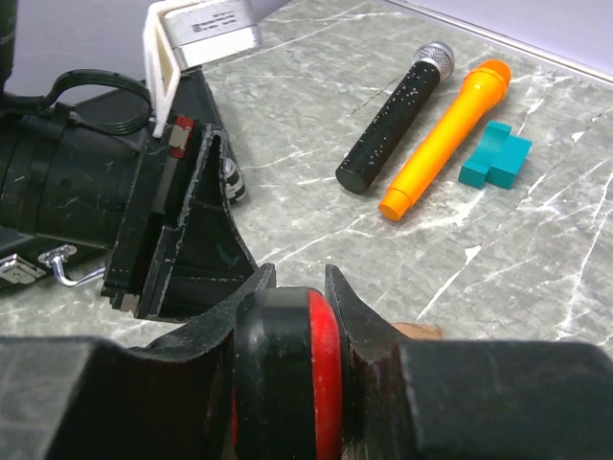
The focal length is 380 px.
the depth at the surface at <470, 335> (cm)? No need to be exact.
32 cm

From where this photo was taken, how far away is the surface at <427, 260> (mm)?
358 mm

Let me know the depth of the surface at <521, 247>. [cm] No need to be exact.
35 cm

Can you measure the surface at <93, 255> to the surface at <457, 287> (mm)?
374 mm

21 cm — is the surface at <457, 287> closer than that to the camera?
no

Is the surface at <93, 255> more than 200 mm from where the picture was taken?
yes

